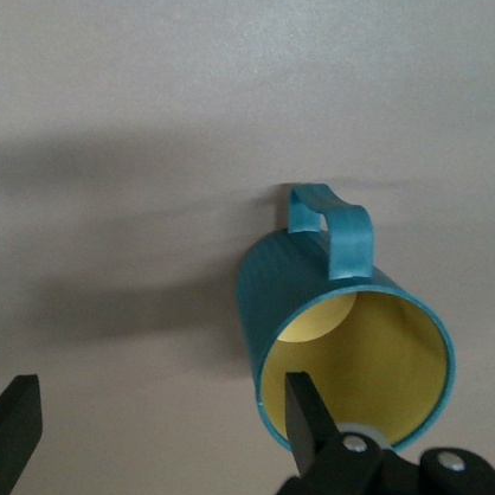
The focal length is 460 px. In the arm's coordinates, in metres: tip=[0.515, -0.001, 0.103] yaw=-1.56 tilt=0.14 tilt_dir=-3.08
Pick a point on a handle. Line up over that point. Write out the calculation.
Handle: pixel (312, 201)
Spot straight below the gripper: (172, 274)
Offset right in the picture ≈ 0.067 m
Offset up in the picture ≈ 0.052 m
Picture right, in the arm's axes = (cos(yaw), sin(yaw)) = (cos(-1.56), sin(-1.56)) = (0.011, -1.000)
Picture up, in the arm's axes = (-sin(yaw), cos(yaw)) = (1.000, 0.011)
Move = offset right * picture right + offset up * picture up = 0.067 * (0.011, -1.000) + 0.052 * (1.000, 0.011) = (0.053, -0.066) m
Goal = tip + move = (0.515, -0.001) + (0.053, -0.066) = (0.568, -0.067) m
Length of the move = sqrt(0.053^2 + (-0.066)^2) = 0.085 m
Already lined up (within 0.02 m)? 0.085 >= 0.02, so no
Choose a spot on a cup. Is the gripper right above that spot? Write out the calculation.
Cup: pixel (325, 315)
Spot straight below the gripper: (172, 274)
Offset right in the picture ≈ 0.088 m
Offset up in the picture ≈ -0.024 m
Picture right, in the arm's axes = (cos(yaw), sin(yaw)) = (cos(-1.56), sin(-1.56)) = (0.011, -1.000)
Picture up, in the arm's axes = (-sin(yaw), cos(yaw)) = (1.000, 0.011)
Move = offset right * picture right + offset up * picture up = 0.088 * (0.011, -1.000) + (-0.024) * (1.000, 0.011) = (-0.023, -0.088) m
Goal = tip + move = (0.515, -0.001) + (-0.023, -0.088) = (0.492, -0.089) m
Length of the move = sqrt((-0.023)^2 + (-0.088)^2) = 0.091 m
Lined up (within 0.02 m)? 0.091 >= 0.02, so no
